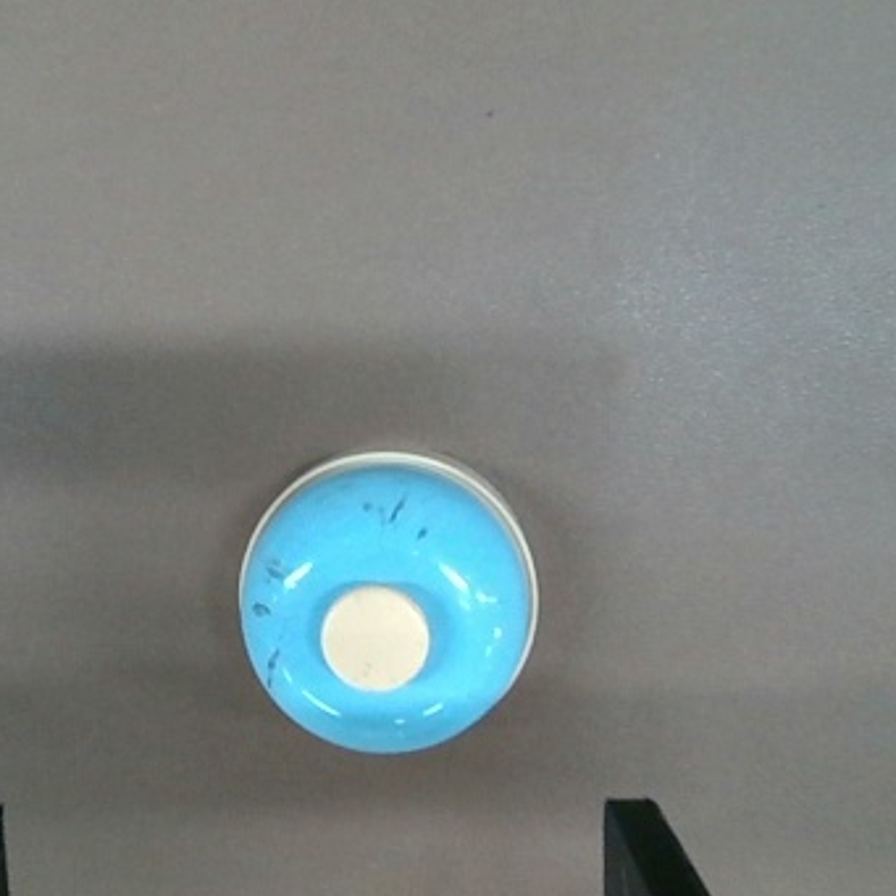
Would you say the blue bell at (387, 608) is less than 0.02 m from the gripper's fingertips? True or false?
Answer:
false
